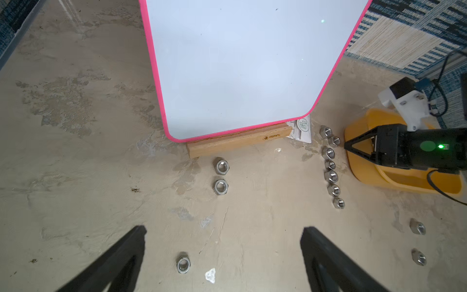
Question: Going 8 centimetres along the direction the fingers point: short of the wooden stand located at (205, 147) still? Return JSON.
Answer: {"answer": true}

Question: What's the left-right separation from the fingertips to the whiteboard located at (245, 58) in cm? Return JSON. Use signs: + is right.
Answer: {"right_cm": 2.2}

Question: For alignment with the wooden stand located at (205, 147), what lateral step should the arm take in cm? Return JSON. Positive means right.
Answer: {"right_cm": -3.3}

